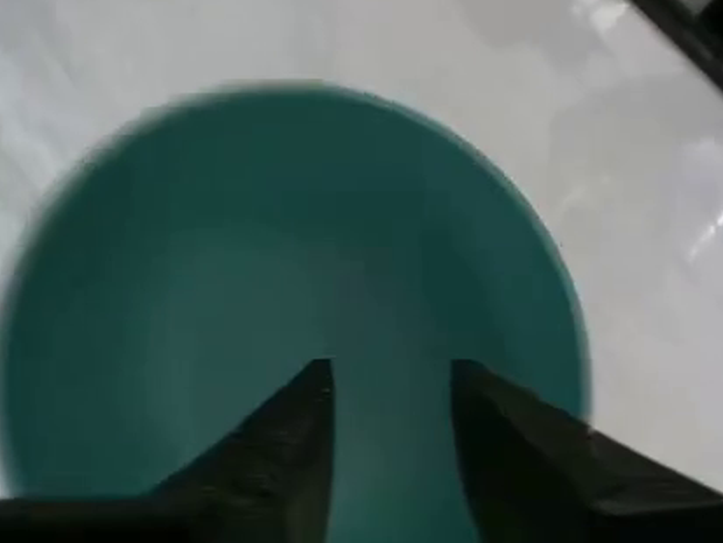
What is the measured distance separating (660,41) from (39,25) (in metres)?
0.295

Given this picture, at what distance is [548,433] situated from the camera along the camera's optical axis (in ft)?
0.241

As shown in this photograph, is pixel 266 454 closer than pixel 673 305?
Yes

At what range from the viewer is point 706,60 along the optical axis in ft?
0.900

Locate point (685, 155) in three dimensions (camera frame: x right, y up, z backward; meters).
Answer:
(0.149, 0.054, -0.267)

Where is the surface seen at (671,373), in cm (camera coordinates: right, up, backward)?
(13.2, -4.4, -24.4)

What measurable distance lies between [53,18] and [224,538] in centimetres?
29.5

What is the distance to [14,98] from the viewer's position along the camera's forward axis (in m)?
0.249

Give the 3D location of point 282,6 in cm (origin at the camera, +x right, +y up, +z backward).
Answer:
(-3.8, 12.7, -27.2)

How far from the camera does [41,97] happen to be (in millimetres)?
250

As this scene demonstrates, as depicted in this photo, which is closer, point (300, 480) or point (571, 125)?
point (300, 480)

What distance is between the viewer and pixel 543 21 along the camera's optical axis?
27.9cm

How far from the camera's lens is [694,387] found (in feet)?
0.799

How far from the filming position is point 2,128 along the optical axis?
0.803 ft

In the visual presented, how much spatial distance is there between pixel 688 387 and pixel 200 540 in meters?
0.259

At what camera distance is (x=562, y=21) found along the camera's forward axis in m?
0.280

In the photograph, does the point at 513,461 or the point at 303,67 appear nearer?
the point at 513,461

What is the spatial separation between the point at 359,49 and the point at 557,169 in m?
0.107

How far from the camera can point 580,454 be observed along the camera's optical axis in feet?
0.222

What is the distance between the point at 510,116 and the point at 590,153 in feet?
0.133

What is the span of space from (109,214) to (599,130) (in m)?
0.220
